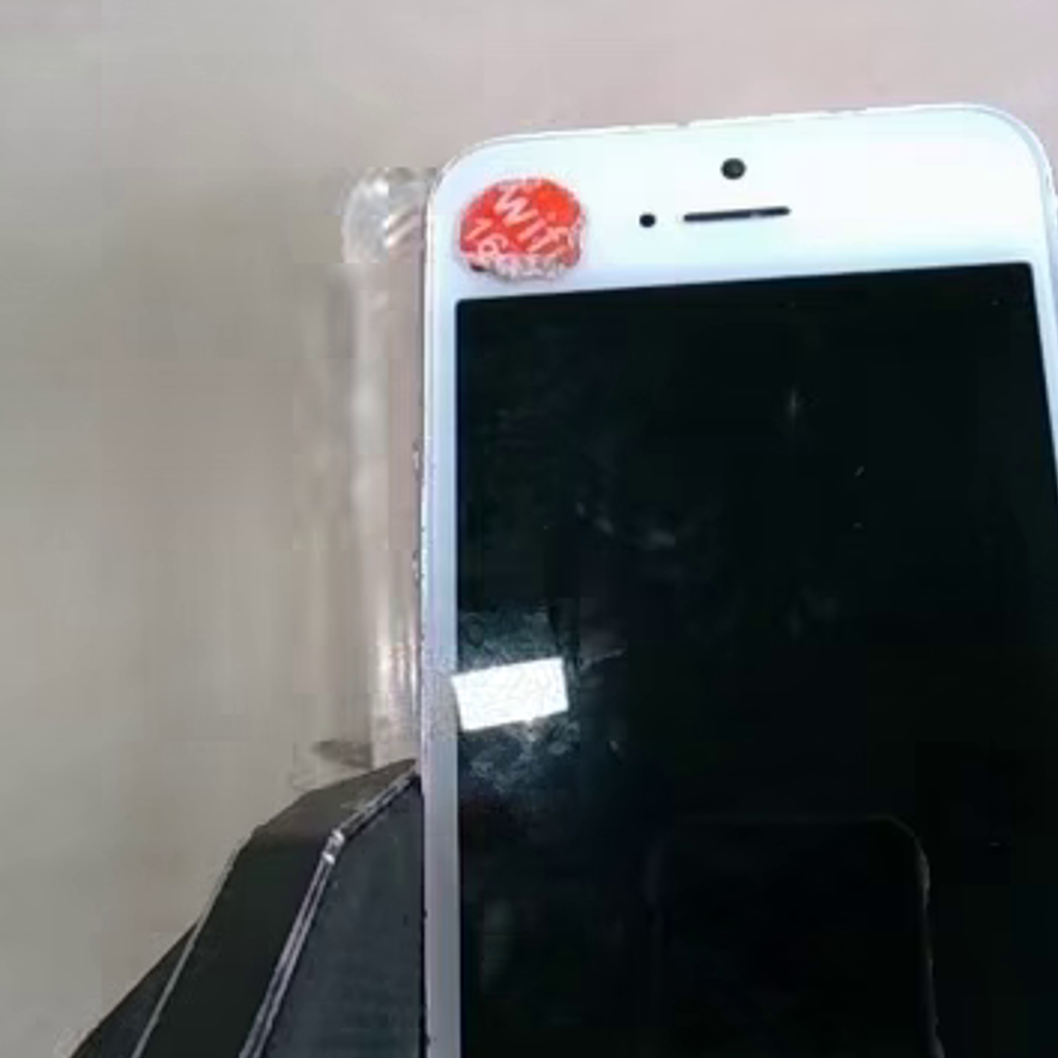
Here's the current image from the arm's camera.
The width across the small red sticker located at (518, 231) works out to 1.1 centimeters.
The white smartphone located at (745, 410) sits 10.4 centimeters from the camera.
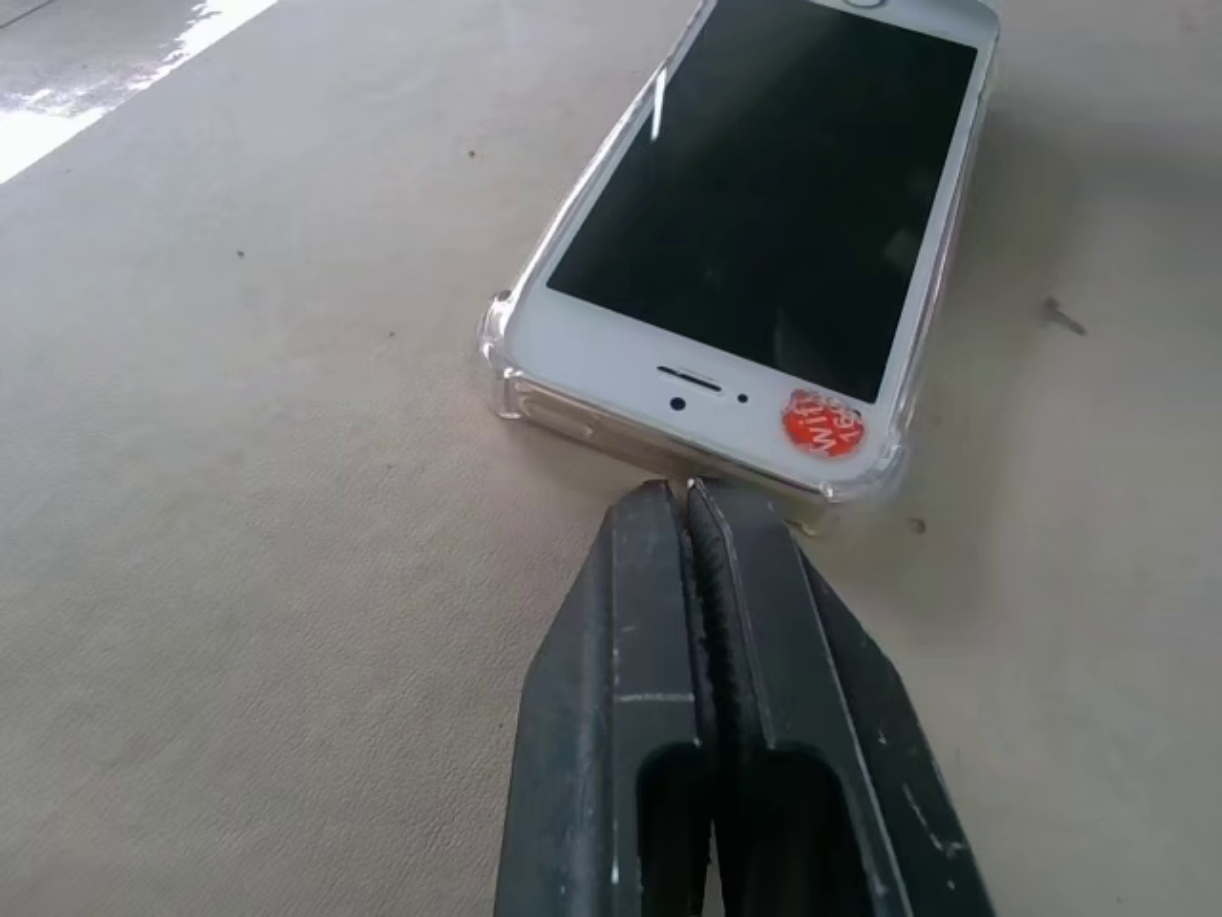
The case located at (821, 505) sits 9.7 centimeters from the camera.
